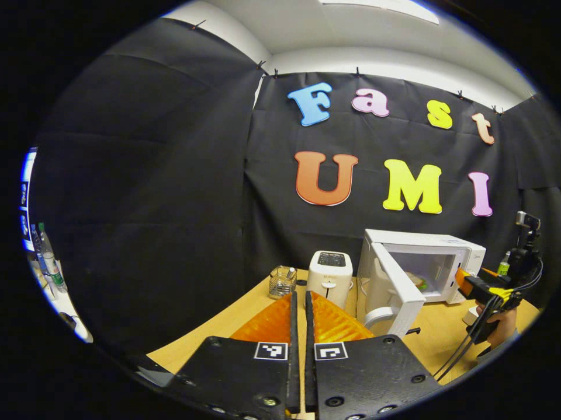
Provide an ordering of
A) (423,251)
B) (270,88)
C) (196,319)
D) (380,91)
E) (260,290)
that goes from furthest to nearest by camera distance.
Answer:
(270,88), (380,91), (196,319), (260,290), (423,251)

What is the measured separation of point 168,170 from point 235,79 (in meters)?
0.652

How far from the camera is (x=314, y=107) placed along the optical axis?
878 mm

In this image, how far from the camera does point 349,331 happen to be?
76 millimetres

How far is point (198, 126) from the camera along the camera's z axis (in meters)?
0.667

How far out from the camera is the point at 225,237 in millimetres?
841

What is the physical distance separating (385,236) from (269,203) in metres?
0.562

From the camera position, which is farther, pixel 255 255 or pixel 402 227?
pixel 255 255

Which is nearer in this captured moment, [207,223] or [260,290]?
[260,290]

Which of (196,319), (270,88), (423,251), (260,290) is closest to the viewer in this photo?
(423,251)

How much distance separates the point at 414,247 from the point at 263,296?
1.591ft

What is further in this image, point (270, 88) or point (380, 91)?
point (270, 88)

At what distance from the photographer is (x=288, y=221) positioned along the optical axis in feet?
2.925

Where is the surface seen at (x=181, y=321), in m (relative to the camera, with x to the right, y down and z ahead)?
(-0.474, 0.562, 0.615)

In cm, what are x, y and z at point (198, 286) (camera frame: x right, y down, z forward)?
(-37.8, 38.1, 71.5)

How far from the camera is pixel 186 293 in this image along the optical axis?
66.4cm

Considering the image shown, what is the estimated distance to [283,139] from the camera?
913 millimetres

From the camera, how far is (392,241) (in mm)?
465

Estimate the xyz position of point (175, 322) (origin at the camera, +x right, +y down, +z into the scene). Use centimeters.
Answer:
(-49.3, 55.5, 59.0)

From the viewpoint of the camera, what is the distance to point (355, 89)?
32.14 inches

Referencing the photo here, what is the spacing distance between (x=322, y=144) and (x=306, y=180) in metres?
0.232

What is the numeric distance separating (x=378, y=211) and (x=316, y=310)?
826 millimetres

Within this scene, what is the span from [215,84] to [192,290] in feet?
3.515
